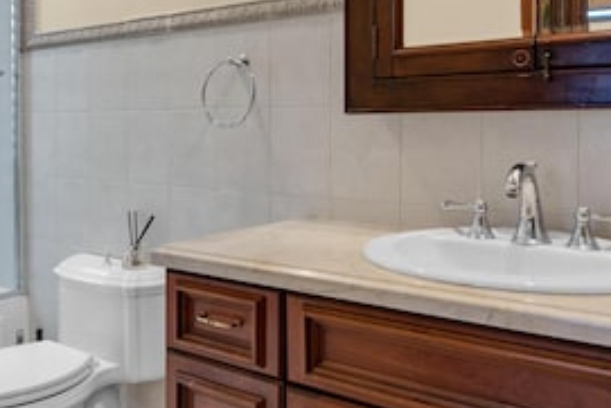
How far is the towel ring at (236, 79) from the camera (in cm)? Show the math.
Endpoints: (230, 55), (230, 129)
Actual size ≈ 21.9 cm
Size in the image = 129 - 55 = 74 px
Focal length ≈ 670 px
Depth = focal length · actual size / size in the image = 670 · 21.9 / 74 = 198.3 cm
